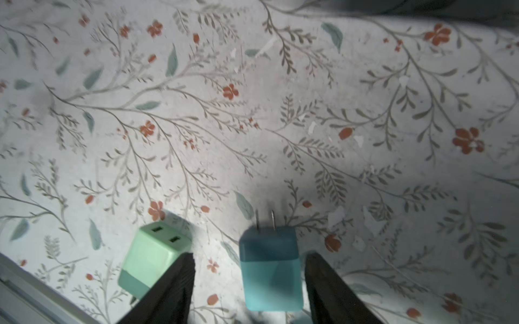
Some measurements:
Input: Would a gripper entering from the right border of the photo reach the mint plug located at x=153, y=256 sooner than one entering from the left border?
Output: no
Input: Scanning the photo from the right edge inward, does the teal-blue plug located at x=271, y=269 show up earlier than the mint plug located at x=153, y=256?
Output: yes
